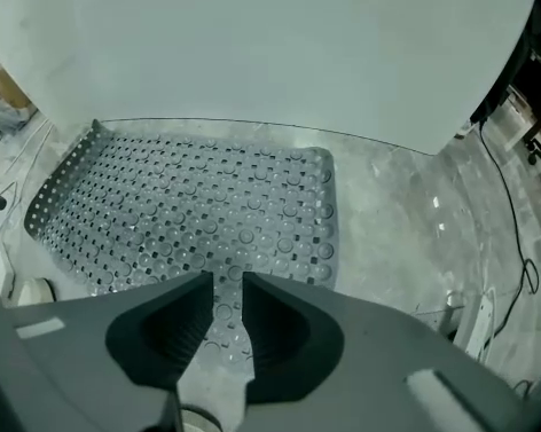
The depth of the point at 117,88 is 23.5cm.
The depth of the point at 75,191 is 23.8cm.
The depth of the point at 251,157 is 29.4cm.
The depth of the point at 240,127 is 32.6cm.
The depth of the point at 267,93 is 27.0cm.
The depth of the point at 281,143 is 31.7cm.
